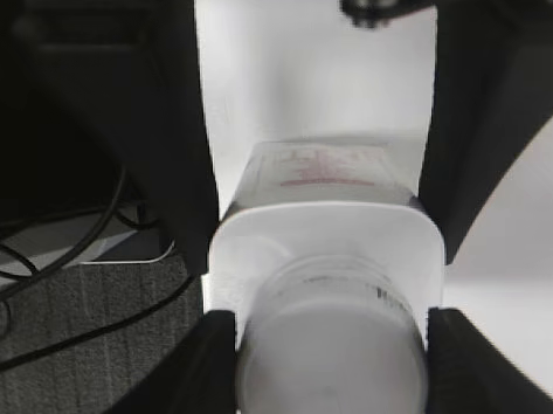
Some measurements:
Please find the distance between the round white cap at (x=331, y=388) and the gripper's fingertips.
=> 0.9 cm
